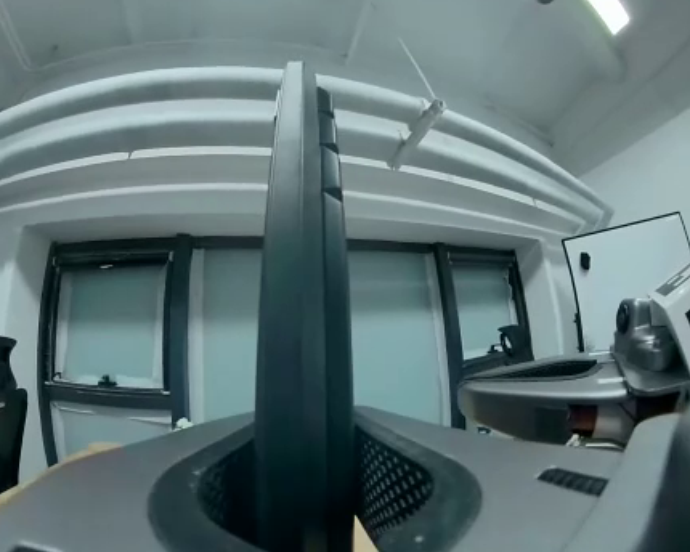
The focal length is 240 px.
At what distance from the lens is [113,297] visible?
1015 millimetres

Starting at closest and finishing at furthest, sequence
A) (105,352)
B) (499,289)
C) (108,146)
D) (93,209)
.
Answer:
(108,146) → (93,209) → (105,352) → (499,289)

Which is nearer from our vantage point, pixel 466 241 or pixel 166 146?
pixel 166 146

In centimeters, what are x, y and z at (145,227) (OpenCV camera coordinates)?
(-103.0, -26.9, 100.4)

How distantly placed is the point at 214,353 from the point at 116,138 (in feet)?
3.722

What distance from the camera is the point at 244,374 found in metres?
1.175

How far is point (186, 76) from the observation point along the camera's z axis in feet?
1.854

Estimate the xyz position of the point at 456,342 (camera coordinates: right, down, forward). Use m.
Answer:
(0.756, 0.440, 1.544)

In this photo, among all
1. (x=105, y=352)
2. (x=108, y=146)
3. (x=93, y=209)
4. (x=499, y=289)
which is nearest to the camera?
(x=108, y=146)

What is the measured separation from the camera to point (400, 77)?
167.9 cm

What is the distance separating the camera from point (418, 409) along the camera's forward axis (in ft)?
4.704

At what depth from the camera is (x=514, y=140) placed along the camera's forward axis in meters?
1.089

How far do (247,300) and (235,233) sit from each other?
0.389 meters

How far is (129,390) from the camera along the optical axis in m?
0.899

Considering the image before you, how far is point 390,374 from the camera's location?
1434mm

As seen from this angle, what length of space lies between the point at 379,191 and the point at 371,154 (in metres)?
0.276

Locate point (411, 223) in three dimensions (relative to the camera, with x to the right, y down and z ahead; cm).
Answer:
(38.5, -30.0, 137.5)

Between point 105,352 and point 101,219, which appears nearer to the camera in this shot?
point 101,219

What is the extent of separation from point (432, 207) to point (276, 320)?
155.1 centimetres

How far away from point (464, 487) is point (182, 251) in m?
1.443

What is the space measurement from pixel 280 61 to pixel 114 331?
2037mm

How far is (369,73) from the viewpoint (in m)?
1.572

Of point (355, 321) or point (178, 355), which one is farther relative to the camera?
point (355, 321)
